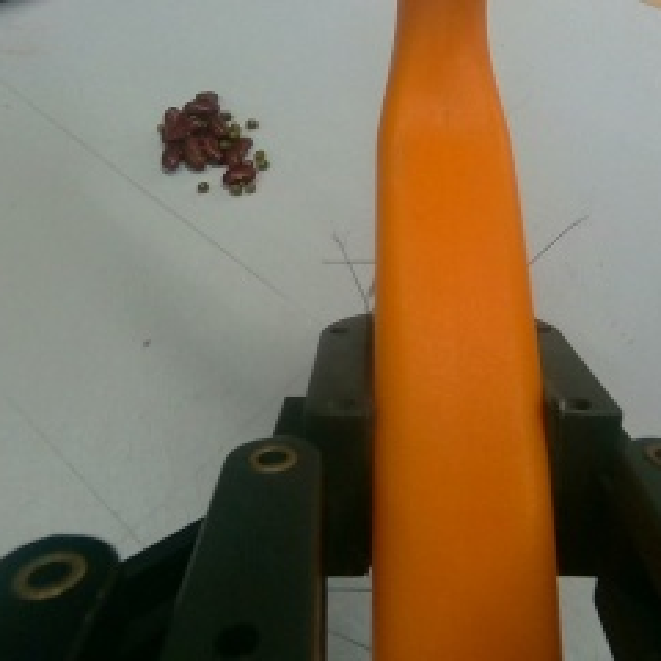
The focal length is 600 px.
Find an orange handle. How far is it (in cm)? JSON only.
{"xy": [466, 565], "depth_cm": 7.0}
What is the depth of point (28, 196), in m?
0.251
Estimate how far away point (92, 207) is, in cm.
25.0
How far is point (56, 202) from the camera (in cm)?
25.1
